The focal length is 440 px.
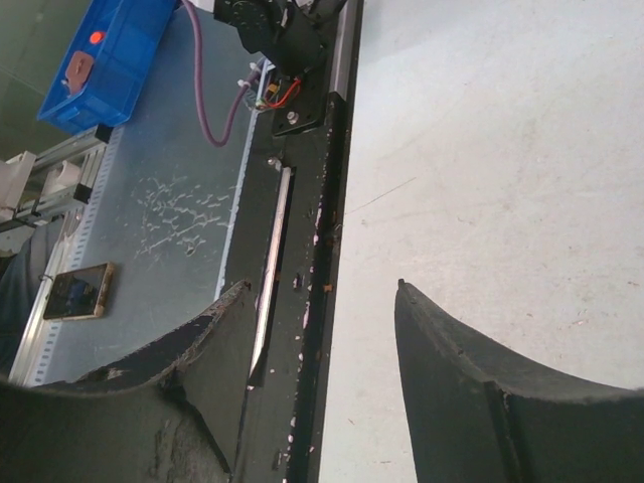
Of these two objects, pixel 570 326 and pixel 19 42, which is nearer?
pixel 570 326

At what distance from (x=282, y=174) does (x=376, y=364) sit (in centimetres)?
23.7

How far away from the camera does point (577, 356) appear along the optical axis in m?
0.266

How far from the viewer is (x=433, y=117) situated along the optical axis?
15.56 inches

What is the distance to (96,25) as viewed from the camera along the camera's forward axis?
894 millimetres

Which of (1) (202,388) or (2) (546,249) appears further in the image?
(2) (546,249)

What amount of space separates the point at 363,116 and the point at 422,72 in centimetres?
7.0

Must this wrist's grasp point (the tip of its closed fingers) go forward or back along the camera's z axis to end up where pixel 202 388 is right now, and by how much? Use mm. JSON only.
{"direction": "back", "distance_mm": 64}

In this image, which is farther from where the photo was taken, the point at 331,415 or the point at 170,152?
the point at 170,152

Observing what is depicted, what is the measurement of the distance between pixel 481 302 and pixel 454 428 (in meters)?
0.249

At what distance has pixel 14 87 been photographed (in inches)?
58.68

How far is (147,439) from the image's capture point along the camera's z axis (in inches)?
2.36

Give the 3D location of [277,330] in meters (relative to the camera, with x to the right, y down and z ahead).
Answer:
(-0.042, 0.084, 0.411)

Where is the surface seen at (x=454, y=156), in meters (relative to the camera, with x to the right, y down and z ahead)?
(0.113, -0.072, 0.368)

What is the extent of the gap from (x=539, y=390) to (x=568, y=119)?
1.057ft

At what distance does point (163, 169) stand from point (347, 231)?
14.11 inches

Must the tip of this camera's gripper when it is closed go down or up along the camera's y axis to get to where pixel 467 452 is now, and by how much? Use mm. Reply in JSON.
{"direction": "down", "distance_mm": 19}

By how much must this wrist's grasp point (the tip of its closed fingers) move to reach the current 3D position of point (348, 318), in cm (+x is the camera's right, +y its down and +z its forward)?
(2.2, 4.9, 22.3)

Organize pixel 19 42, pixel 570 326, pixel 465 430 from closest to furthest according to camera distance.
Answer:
1. pixel 465 430
2. pixel 570 326
3. pixel 19 42

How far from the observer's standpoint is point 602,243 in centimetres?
28.0

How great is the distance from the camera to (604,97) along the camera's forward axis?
0.311 meters

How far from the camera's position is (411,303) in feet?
0.395

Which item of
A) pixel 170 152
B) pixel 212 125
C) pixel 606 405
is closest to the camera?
pixel 606 405

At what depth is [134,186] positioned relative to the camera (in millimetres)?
672

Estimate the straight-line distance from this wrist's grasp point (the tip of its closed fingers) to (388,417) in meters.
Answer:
0.212

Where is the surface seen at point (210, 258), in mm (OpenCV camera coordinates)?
(-128, 19, 503)

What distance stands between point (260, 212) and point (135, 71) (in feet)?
1.548
